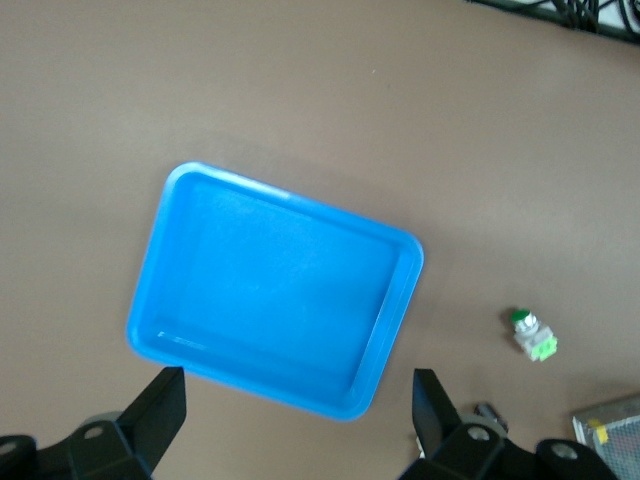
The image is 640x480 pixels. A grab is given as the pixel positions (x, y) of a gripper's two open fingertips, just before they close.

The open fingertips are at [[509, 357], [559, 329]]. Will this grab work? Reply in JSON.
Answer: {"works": true}

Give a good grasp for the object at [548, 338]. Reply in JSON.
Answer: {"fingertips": [[508, 342], [547, 318]]}

